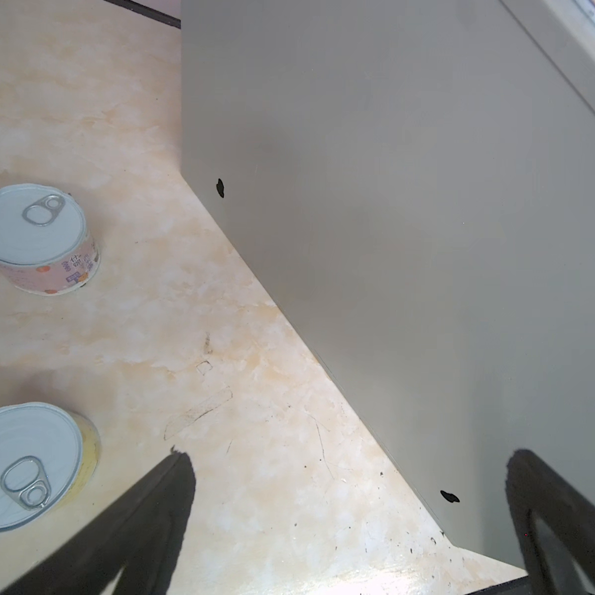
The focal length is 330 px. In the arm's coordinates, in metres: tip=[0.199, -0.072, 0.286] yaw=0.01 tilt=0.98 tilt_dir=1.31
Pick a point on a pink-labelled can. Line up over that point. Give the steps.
Pink-labelled can: at (29, 232)
Going straight down, the gripper lands at: (237, 466)
Offset right in the image ≈ -0.196 m
Offset up in the image ≈ 0.164 m
Image right, in the arm's axes = (cos(yaw), sin(yaw)) = (cos(0.01), sin(0.01)) = (1.000, 0.010)
Image up, in the arm's axes = (-sin(yaw), cos(yaw)) = (-0.010, 1.000)
Move = offset right × image right + offset up × image up = -0.196 × (1.000, 0.010) + 0.164 × (-0.010, 1.000) = (-0.198, 0.162) m
Goal = tip + move = (0.199, -0.072) + (-0.198, 0.162) = (0.001, 0.090) m
Distance to move = √((-0.198)² + 0.162²) = 0.256 m
Already lined up (within 0.02 m)? 0.256 ≥ 0.02, so no
